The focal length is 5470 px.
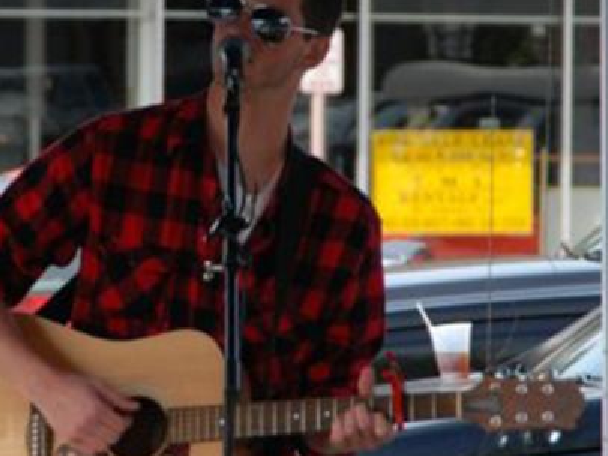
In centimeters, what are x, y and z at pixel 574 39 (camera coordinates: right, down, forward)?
(192, -134, 3883)

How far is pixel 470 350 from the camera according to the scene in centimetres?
1427

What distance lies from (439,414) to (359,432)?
514mm

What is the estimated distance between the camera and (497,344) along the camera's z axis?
1577cm

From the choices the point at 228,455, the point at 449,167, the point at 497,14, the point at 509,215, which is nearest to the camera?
the point at 228,455

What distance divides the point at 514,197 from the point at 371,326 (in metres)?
14.7

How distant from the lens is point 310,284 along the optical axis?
29.5 feet

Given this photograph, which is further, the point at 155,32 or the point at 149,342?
the point at 155,32

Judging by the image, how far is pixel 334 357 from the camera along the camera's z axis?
9098 millimetres

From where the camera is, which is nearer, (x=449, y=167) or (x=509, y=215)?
(x=509, y=215)

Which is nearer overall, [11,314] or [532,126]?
[11,314]

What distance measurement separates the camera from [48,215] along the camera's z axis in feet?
29.7

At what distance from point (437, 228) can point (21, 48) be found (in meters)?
16.4

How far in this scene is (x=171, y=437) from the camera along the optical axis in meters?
9.19

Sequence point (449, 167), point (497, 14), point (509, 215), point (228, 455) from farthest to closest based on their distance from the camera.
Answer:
1. point (497, 14)
2. point (449, 167)
3. point (509, 215)
4. point (228, 455)

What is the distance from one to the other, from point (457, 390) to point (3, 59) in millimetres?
30910

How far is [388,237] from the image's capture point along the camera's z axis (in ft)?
88.6

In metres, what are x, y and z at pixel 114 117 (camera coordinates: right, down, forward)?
(-0.32, -0.19, 9.24)

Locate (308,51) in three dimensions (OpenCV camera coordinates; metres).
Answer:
(0.01, -0.30, 9.22)

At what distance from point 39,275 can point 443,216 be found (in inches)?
598

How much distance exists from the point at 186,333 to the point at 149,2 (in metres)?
31.4

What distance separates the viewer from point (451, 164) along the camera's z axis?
32.9 meters

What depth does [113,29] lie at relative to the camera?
133 feet
